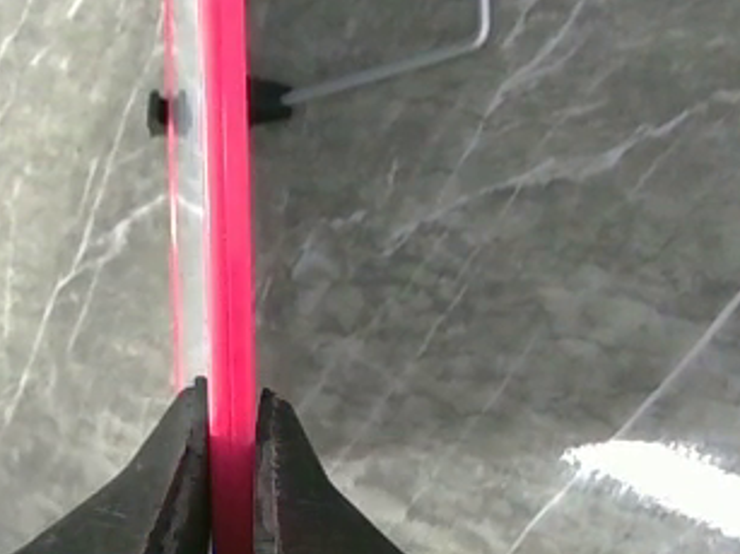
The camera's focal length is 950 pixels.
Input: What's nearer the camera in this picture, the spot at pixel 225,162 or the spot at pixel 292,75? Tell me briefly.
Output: Pretty sure it's the spot at pixel 225,162.
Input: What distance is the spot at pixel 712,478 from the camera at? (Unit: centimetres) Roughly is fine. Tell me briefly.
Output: I'd say 29 cm.
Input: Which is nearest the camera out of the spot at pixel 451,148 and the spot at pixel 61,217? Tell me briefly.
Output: The spot at pixel 451,148, I think.
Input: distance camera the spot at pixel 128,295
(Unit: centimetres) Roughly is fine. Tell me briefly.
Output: Around 48 cm.
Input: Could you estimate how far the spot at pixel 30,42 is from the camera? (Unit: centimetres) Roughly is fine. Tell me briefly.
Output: Roughly 54 cm from the viewpoint.
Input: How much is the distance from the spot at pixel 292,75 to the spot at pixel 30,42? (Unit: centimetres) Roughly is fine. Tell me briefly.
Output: 22 cm or so.
